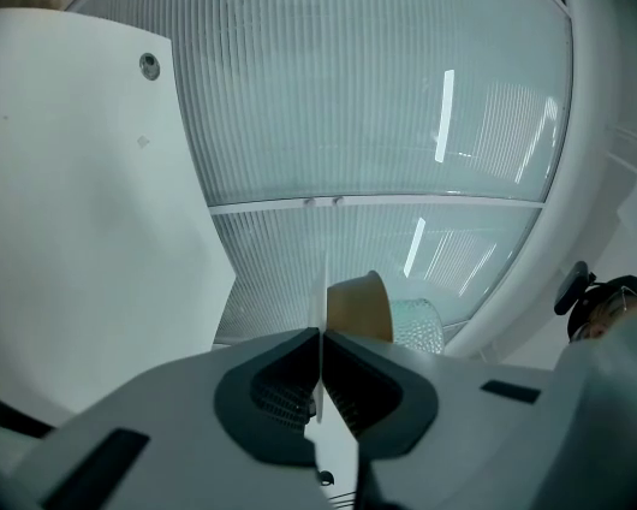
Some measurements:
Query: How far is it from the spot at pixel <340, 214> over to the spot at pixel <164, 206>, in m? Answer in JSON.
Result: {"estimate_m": 0.535}
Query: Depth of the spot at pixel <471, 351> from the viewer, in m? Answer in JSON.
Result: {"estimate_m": 2.001}
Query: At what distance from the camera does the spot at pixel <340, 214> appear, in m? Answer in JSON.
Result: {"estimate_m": 0.646}
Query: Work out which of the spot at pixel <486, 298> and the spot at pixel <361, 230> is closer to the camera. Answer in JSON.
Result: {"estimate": "spot at pixel <361, 230>"}
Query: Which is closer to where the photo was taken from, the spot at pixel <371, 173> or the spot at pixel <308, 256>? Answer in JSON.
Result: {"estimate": "spot at pixel <371, 173>"}
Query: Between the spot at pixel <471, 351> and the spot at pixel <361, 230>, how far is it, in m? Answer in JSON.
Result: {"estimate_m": 2.865}
